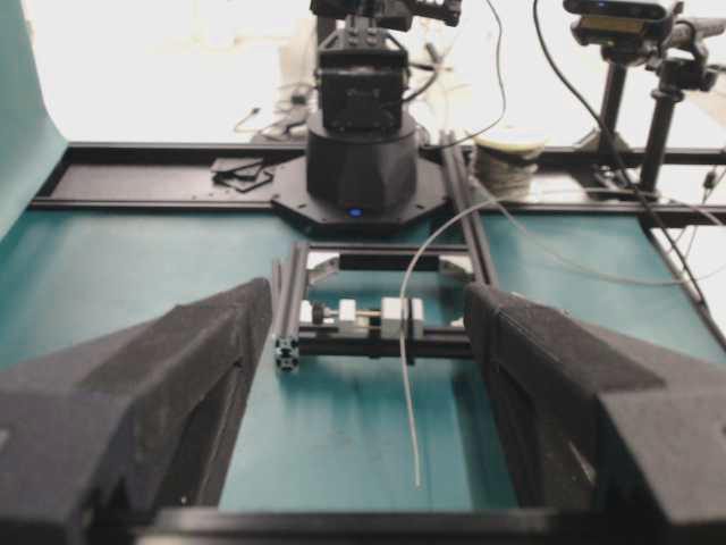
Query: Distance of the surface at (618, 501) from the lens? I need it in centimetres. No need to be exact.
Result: 9 centimetres.
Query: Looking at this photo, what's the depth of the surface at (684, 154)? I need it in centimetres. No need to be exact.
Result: 94 centimetres.
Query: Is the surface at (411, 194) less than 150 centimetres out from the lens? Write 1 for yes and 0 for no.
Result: 1
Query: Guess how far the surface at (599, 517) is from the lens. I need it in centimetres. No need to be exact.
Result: 9 centimetres.
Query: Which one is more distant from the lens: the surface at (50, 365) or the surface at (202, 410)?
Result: The surface at (202, 410).
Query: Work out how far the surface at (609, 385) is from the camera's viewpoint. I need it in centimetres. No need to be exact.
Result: 10 centimetres.
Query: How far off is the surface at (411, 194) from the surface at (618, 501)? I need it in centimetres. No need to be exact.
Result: 73 centimetres.
